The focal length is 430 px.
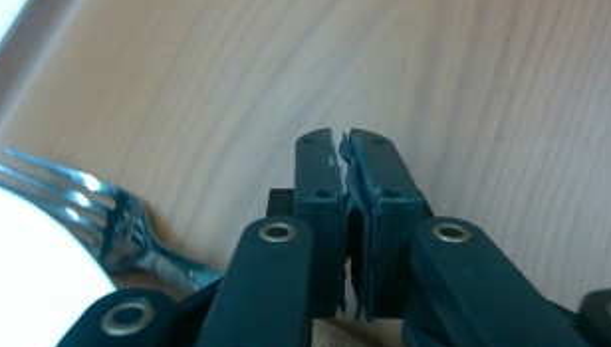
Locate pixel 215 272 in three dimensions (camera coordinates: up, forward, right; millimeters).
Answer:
(-26, 112, -24)

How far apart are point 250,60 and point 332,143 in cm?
5.7

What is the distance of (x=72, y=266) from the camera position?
0.332ft

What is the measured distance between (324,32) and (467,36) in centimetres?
4.4

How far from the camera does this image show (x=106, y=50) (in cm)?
16.4

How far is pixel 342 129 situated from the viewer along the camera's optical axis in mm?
126

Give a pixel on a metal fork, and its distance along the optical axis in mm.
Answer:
[92,211], 141 mm

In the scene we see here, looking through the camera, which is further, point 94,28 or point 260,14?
point 94,28

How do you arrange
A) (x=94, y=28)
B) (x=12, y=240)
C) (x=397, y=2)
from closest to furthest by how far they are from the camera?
(x=12, y=240) < (x=397, y=2) < (x=94, y=28)

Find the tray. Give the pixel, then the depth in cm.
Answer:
[534,96], 11.5 cm

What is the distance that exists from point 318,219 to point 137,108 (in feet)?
0.317

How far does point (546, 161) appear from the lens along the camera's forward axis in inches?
4.26

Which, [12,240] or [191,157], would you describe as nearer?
[12,240]

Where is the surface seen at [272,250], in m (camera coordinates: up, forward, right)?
(-0.013, 0.071, -0.005)

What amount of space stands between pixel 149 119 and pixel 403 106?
84mm

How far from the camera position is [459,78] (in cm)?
12.2

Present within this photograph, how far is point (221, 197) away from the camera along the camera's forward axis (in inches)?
5.11

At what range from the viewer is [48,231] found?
10.5 cm

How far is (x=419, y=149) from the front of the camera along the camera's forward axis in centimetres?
11.8
